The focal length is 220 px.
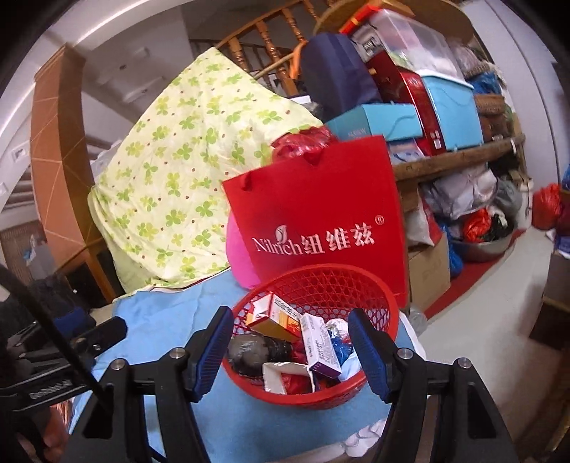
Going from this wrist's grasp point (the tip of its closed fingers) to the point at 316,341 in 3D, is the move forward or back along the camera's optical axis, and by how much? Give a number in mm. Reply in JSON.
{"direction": "forward", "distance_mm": 143}

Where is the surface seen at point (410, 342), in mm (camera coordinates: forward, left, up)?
(343, -232, -173)

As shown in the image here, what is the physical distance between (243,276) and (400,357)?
0.644 meters

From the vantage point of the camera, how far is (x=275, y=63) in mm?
1090

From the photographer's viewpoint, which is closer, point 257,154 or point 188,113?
point 257,154

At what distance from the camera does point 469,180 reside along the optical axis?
0.773 meters

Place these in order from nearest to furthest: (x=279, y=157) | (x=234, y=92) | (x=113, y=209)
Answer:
(x=279, y=157) → (x=234, y=92) → (x=113, y=209)

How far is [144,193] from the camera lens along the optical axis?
1093 mm

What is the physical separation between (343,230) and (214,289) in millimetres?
604

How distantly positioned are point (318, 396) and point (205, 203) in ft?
3.917

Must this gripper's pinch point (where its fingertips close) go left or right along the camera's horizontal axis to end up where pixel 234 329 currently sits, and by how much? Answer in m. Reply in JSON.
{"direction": "left", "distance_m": 0.084}

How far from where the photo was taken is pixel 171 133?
1.060m

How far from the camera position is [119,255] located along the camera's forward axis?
3.611 feet

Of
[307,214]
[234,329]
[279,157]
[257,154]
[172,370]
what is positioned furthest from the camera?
[257,154]

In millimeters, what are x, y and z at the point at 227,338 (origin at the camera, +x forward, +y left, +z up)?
(107, 33, -47)

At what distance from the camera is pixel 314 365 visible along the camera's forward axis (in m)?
0.233

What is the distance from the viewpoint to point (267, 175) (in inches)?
13.79

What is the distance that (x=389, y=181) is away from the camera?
0.308 m

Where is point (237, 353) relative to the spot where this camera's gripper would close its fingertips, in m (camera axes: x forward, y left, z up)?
(0.102, 0.061, -0.083)

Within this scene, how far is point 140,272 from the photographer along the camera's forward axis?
115.4cm

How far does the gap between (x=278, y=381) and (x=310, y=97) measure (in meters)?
0.928

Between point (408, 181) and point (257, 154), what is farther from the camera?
point (257, 154)

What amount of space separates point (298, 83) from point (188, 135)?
2.889 ft

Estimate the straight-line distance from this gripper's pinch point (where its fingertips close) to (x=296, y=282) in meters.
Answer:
0.261

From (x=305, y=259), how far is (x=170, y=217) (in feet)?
3.468

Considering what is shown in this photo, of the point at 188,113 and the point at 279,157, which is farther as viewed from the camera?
the point at 188,113

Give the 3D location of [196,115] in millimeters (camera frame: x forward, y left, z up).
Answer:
(1066, 567, 829)
